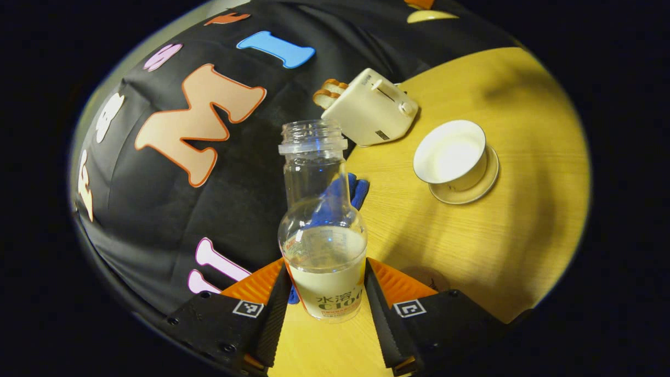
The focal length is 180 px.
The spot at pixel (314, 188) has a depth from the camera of 0.09 metres.
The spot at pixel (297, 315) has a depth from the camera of 0.24 metres.
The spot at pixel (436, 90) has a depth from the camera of 0.31 metres.
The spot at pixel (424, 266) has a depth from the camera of 0.14 metres.
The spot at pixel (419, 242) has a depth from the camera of 0.17 metres.
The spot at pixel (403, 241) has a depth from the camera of 0.19 metres.
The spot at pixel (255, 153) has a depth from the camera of 0.42 metres.
